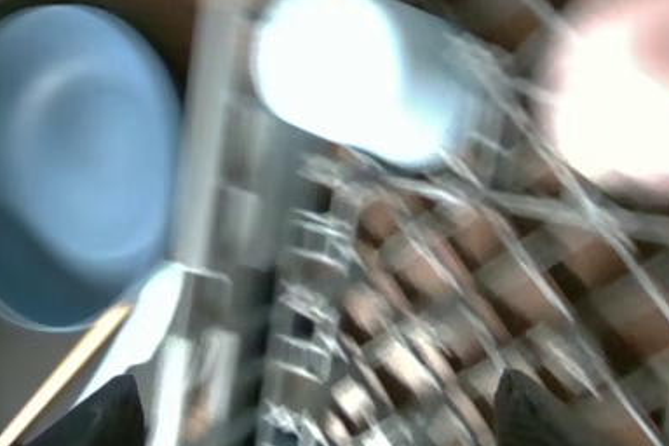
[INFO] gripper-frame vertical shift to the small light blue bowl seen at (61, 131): Down 4.3 cm.
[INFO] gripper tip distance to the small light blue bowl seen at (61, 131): 37.6 cm.
